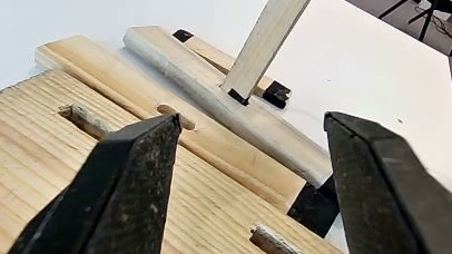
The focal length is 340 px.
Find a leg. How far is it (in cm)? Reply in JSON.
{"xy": [266, 140], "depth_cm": 25.9}
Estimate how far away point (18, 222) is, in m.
0.15
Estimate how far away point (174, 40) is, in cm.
30.8
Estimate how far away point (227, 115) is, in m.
0.26
